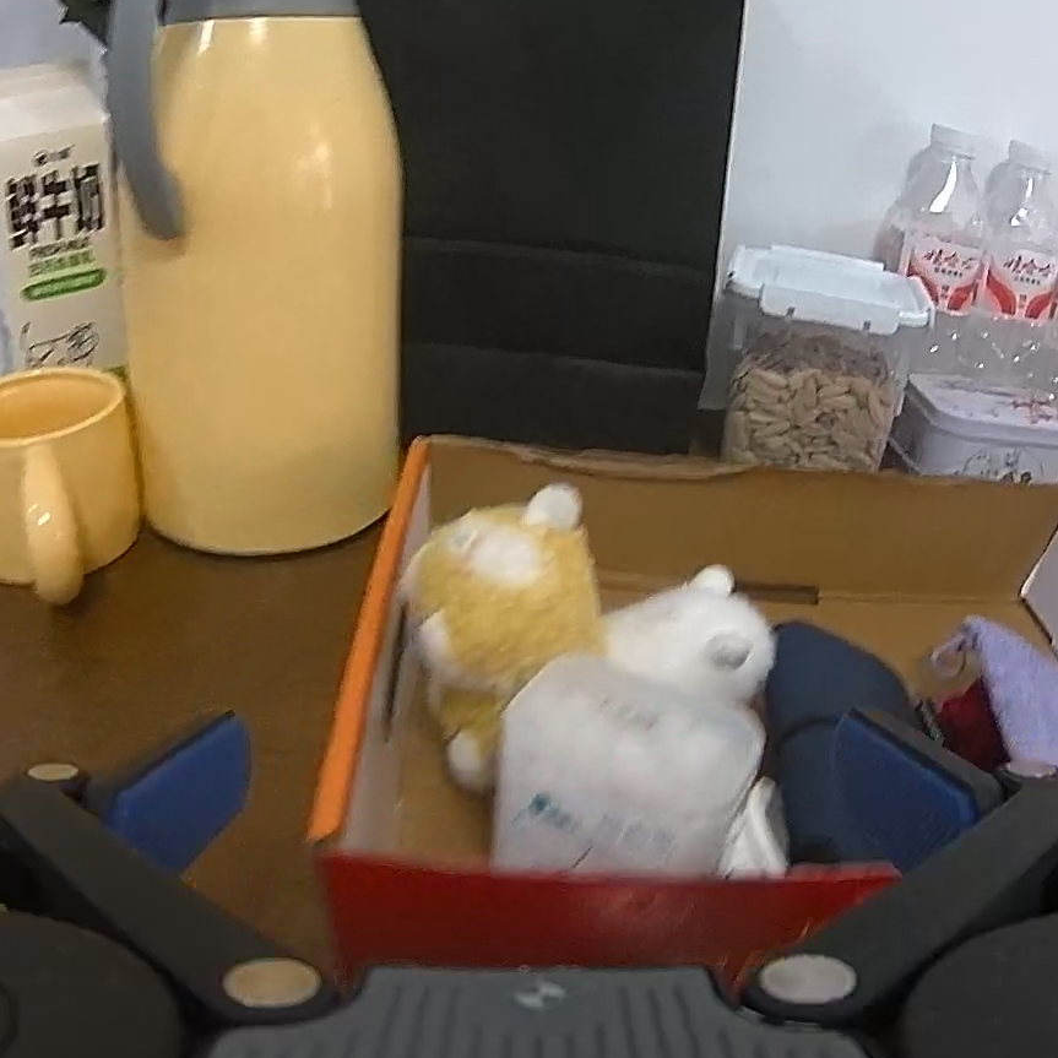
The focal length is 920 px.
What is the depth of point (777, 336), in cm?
50.2
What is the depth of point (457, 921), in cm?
20.5
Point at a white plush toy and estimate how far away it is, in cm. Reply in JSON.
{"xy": [698, 635], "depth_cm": 30.1}
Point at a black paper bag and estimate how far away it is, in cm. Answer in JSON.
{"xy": [562, 161], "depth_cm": 48.5}
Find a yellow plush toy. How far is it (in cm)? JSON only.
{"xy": [505, 592], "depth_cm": 25.7}
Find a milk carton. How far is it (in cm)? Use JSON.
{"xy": [48, 211], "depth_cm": 44.2}
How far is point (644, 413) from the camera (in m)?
0.540
